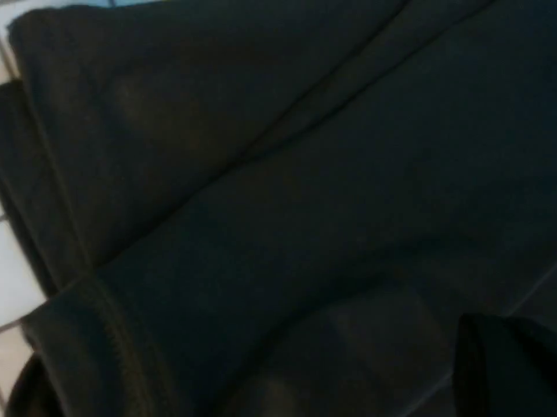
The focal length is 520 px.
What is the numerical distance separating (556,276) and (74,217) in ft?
0.813

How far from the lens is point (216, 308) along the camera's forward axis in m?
0.220

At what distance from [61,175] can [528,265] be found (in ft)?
0.763

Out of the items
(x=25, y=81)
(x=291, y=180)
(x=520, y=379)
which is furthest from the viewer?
(x=291, y=180)

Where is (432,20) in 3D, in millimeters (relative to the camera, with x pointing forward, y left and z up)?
(262, -77, 95)

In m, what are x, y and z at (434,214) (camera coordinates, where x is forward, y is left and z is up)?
(0.266, -0.080, -0.003)

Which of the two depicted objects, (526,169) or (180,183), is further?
(526,169)

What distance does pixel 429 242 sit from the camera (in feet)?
0.862

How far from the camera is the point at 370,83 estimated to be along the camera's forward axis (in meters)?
0.254

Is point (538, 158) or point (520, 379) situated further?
point (538, 158)

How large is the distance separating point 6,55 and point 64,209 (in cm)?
6.4

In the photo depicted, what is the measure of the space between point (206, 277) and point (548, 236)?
0.189m

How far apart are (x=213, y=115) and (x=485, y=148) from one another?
15.0 centimetres

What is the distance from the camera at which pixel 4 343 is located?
0.204 meters

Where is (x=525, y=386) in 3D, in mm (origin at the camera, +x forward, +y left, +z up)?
(77, -37, -27)

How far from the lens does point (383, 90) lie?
0.841ft

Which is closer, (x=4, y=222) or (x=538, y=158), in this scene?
(x=4, y=222)

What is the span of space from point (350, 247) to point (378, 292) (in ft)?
0.081

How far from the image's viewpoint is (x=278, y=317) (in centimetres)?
23.3

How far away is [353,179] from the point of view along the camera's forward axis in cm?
25.1

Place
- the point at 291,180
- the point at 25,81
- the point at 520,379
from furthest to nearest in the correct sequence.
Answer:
1. the point at 291,180
2. the point at 25,81
3. the point at 520,379

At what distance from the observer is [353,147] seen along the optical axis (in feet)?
0.825

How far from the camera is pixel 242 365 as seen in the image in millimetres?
223
